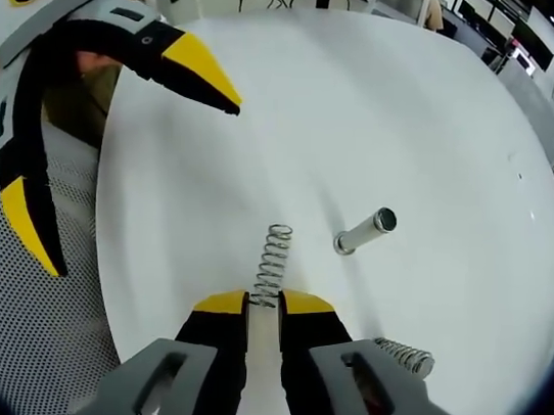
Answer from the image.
1 inch wide hole, the spring at <279, 239> pass or not Yes
